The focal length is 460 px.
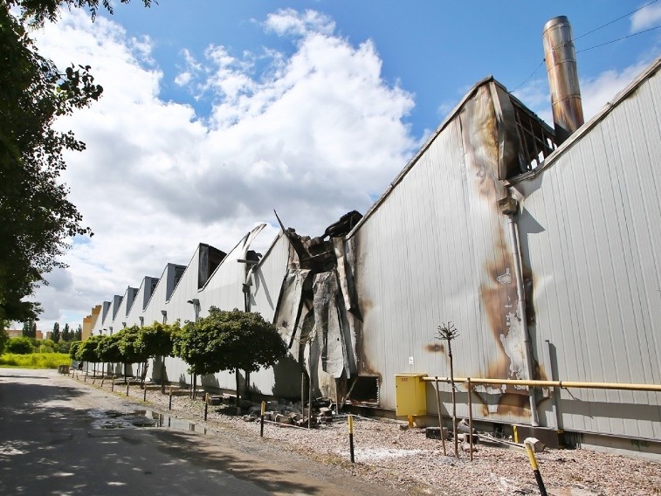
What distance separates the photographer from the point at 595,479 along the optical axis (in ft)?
25.0

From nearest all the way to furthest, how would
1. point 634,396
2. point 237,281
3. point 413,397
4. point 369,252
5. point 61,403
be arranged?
point 634,396 → point 413,397 → point 369,252 → point 61,403 → point 237,281

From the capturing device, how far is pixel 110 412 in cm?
1736

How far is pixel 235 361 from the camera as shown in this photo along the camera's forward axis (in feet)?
56.2

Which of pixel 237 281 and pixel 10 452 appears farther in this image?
pixel 237 281

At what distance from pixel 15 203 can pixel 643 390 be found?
13209 millimetres

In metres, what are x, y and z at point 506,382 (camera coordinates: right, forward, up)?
(4.19, 11.02, -3.20)

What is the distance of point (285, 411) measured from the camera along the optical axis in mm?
16319

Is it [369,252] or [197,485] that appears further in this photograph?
[369,252]

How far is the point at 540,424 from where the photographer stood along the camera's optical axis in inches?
414

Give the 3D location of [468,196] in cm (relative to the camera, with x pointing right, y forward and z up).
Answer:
(385, 1288, 145)

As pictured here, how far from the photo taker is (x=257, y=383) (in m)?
22.0

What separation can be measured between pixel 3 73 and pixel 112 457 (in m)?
7.50

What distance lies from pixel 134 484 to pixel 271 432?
6.03 metres

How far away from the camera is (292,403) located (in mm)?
18633

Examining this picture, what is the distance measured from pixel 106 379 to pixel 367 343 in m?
35.7

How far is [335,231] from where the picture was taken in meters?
18.7

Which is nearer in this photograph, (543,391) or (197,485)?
(197,485)

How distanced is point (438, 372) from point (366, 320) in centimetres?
361

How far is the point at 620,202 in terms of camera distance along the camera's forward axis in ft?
32.0

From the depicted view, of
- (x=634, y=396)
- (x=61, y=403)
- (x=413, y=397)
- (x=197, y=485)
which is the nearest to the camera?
(x=197, y=485)

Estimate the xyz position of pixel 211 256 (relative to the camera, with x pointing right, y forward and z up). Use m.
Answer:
(-8.12, 31.17, -0.57)

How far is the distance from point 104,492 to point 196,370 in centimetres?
1174
